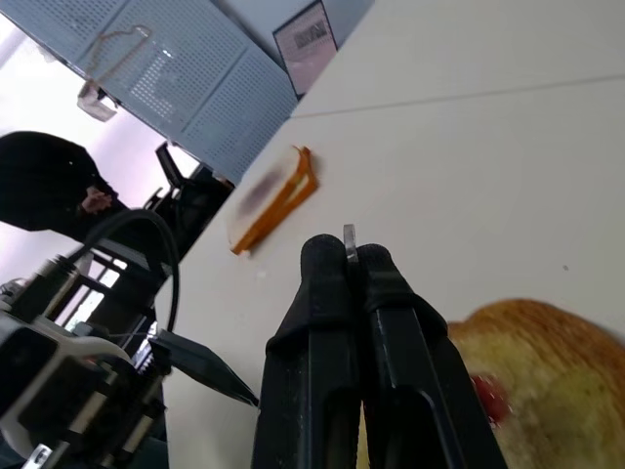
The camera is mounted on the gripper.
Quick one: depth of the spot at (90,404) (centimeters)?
That's 20.0 centimeters.

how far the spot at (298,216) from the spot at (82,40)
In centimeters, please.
That's roughly 119.3 centimeters.

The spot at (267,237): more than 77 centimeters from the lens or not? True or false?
false

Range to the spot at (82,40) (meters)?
About 1.196 meters.

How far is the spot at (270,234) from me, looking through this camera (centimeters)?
Estimated at 46.0 centimeters.

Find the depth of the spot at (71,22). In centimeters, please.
I'd estimate 117.0 centimeters.

